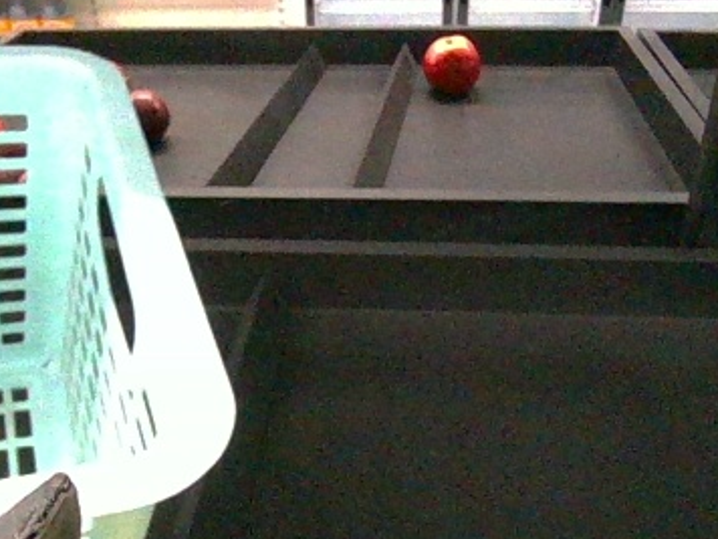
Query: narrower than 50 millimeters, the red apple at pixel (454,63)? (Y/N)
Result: N
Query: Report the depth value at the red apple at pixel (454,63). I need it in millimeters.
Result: 1322 millimeters
